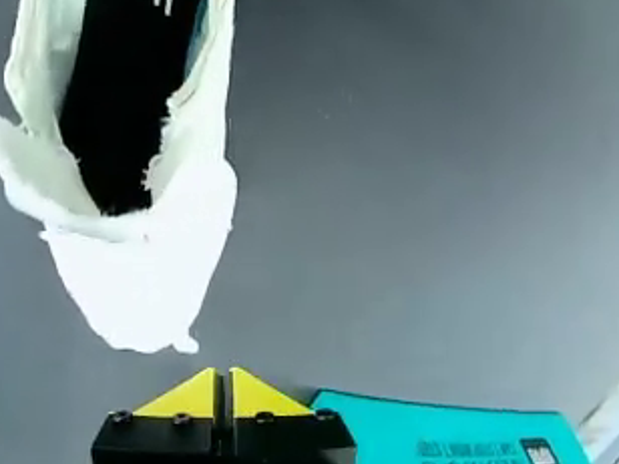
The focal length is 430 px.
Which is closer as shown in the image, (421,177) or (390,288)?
(421,177)

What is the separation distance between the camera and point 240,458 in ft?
0.21

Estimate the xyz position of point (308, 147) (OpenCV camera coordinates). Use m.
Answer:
(0.000, -0.050, 0.248)

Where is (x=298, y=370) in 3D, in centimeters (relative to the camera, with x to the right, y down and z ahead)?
(-0.6, 11.0, 32.7)

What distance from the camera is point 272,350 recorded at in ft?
1.03

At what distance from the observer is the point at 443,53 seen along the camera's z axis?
23.6cm

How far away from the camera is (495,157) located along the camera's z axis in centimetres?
27.3

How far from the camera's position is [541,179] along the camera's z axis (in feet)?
0.95

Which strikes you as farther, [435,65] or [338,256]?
[338,256]

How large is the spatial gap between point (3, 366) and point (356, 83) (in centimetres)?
36.1

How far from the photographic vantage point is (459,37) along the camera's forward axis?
23.3cm

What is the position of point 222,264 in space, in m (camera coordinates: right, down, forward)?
(-0.057, 0.021, 0.273)

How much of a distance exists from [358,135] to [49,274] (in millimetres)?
228

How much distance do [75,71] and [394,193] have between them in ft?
0.66

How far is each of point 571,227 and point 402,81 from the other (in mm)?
206

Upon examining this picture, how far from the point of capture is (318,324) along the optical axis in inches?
12.15

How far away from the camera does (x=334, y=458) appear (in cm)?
6.7

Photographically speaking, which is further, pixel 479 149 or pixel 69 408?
pixel 69 408

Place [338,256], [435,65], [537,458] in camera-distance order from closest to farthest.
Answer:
[435,65] → [338,256] → [537,458]

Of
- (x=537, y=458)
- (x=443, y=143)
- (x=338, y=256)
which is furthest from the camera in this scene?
(x=537, y=458)

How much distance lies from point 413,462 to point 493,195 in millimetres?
215

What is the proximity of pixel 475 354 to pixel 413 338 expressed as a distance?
0.254 feet

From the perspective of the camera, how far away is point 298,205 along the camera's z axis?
0.26 m
